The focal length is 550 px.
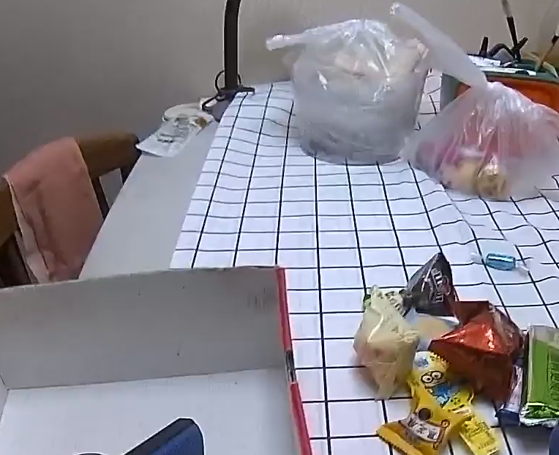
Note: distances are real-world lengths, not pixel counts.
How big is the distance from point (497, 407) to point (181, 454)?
0.369 meters

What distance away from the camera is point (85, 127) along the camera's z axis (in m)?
1.206

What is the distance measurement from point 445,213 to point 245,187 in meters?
0.280

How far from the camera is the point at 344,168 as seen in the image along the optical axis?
812mm

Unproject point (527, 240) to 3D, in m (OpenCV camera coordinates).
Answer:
(0.303, 0.012, 0.626)

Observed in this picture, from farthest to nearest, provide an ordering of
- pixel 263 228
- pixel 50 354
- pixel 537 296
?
pixel 263 228, pixel 537 296, pixel 50 354

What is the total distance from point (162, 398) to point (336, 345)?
0.168 m

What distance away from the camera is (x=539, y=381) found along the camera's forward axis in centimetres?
38.6

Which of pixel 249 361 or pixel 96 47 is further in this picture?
pixel 96 47

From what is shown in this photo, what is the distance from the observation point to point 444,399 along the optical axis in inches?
16.41

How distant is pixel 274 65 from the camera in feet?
3.760

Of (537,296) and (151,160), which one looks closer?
(537,296)

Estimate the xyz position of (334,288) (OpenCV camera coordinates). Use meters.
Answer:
(0.058, 0.063, 0.570)

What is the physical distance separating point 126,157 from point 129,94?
27.2 cm

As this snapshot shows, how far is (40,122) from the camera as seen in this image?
1197 mm

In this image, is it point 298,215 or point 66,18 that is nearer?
point 298,215

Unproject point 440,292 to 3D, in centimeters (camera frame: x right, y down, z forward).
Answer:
(15.5, 6.2, 51.0)

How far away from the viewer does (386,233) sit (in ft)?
2.156

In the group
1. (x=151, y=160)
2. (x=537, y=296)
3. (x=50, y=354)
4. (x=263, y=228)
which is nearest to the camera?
(x=50, y=354)

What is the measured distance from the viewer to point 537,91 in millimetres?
747

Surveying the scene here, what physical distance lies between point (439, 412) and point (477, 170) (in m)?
0.425

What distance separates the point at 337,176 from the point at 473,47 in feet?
1.883

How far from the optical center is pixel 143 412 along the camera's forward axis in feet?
1.438
